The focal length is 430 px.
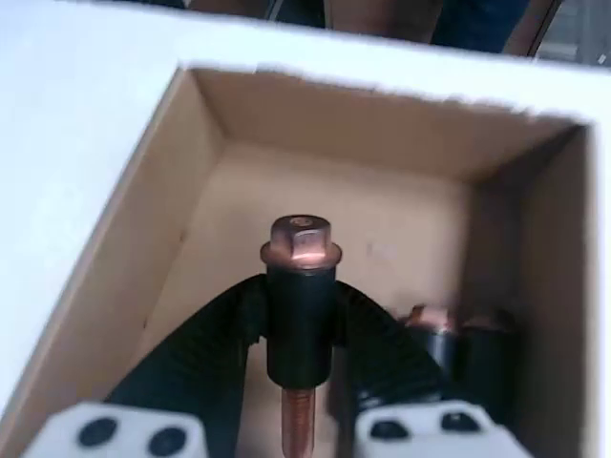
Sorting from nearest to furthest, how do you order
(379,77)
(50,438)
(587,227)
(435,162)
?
(50,438), (587,227), (435,162), (379,77)

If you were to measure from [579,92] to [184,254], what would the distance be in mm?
206

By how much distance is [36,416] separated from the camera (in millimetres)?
131

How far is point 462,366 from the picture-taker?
5.87 inches

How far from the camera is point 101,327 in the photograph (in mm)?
153

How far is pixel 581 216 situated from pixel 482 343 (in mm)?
52

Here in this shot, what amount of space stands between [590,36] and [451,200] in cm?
130.3

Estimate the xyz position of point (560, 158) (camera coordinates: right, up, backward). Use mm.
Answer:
(87, 25, -153)

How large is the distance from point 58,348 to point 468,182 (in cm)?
16.9

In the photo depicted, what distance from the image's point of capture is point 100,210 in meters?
0.210

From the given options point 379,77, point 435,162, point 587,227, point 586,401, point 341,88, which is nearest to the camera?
point 586,401

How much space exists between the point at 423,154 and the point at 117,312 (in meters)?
0.137

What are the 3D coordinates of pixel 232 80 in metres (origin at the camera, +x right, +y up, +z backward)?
(-0.033, 0.061, -0.176)

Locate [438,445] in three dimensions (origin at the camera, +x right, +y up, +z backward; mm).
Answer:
(21, -36, -71)

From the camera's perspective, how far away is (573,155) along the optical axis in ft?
0.479

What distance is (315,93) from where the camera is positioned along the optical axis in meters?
0.169

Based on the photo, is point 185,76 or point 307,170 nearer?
point 185,76

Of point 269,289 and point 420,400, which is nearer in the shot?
point 420,400

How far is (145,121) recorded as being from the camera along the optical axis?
0.231 m

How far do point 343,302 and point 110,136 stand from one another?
0.172 meters

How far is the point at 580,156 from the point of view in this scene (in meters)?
0.142

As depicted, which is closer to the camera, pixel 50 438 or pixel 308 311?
pixel 50 438

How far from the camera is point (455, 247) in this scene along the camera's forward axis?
183 mm
